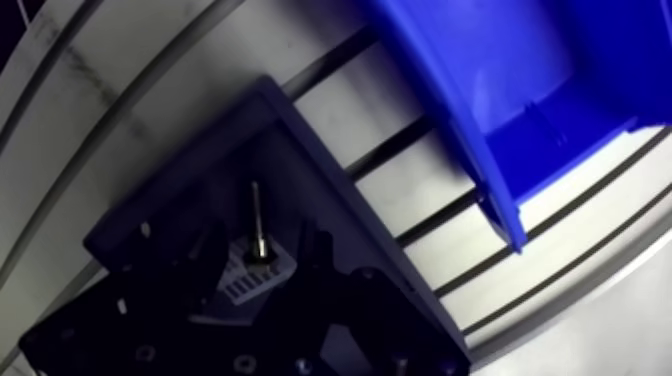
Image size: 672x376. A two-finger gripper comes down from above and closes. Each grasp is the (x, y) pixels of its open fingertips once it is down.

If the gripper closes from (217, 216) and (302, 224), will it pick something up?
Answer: Yes

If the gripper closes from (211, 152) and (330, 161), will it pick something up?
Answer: No

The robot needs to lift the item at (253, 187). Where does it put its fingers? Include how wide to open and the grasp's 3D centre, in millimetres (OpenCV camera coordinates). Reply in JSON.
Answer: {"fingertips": [[226, 219], [294, 224]], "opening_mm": 34, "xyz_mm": [-35, 12, 186]}

